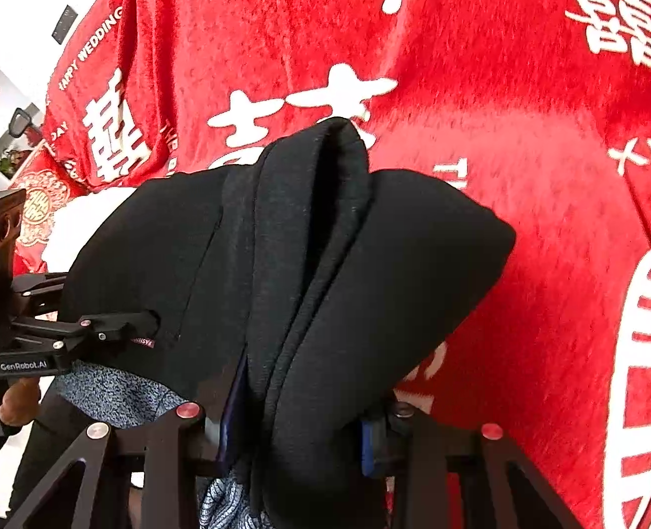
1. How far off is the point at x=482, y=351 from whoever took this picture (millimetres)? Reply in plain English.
The depth of the point at x=482, y=351 is 165 mm.
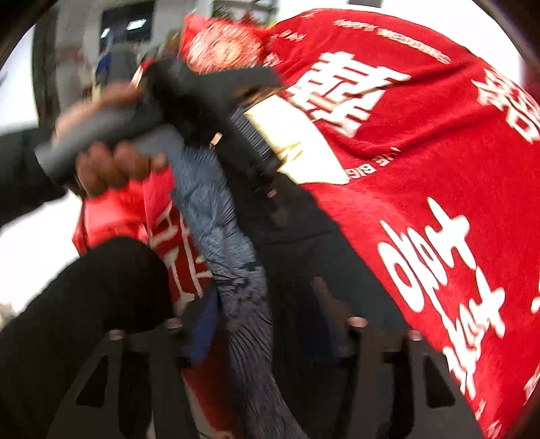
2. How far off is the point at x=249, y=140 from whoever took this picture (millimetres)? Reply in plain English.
The depth of the point at x=249, y=140 is 123 mm.
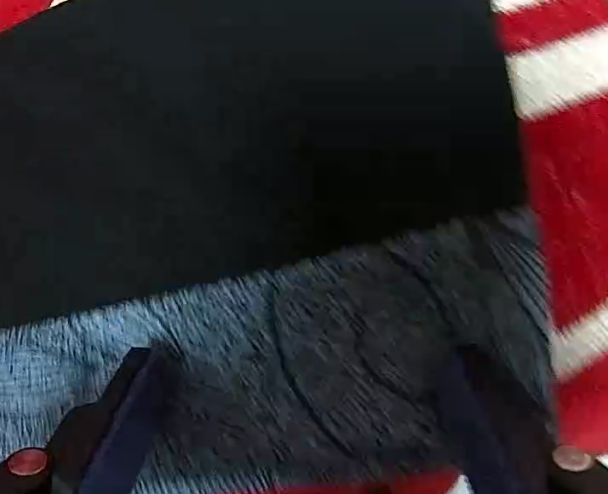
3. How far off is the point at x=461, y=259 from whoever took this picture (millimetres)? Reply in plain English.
The depth of the point at x=461, y=259 is 111 mm.
